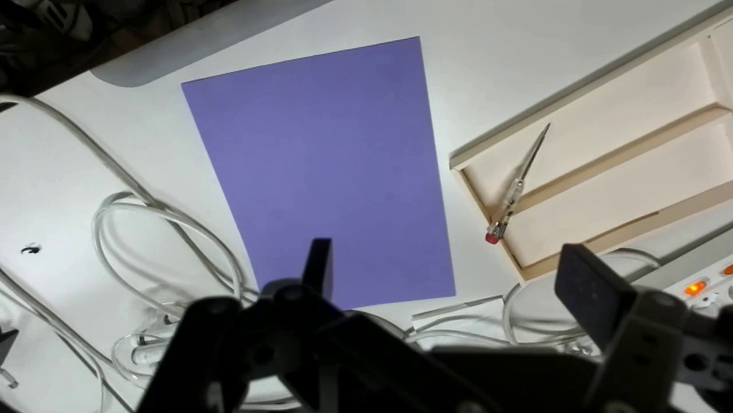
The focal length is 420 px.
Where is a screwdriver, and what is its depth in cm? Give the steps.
Position in the image: (495, 233)
Edge pixels: (489, 243), (549, 123)
Size in the image = √((549 - 489)² + (243 - 123)²) = 134 px
Actual size ≈ 14.1 cm
Depth = focal length · actual size / size in the image = 420 · 14.1 / 134 = 44.2 cm
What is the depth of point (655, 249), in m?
0.498
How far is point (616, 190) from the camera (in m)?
0.466
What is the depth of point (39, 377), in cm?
71.9
